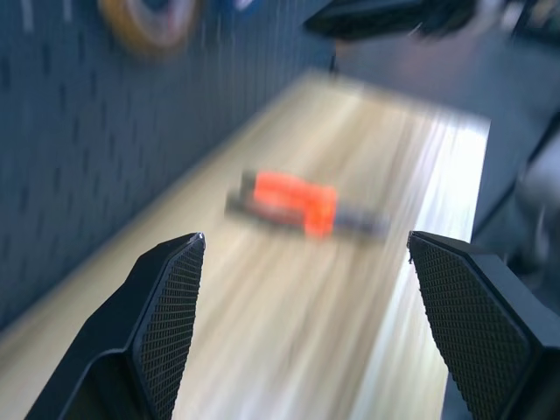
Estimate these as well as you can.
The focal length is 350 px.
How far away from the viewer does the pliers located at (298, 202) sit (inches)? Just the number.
13.4
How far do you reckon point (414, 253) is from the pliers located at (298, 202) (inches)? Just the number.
9.4
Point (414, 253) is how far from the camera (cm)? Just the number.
10.6
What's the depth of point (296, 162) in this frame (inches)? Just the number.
15.9
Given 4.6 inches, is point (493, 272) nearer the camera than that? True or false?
true
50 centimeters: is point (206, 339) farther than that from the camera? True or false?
false
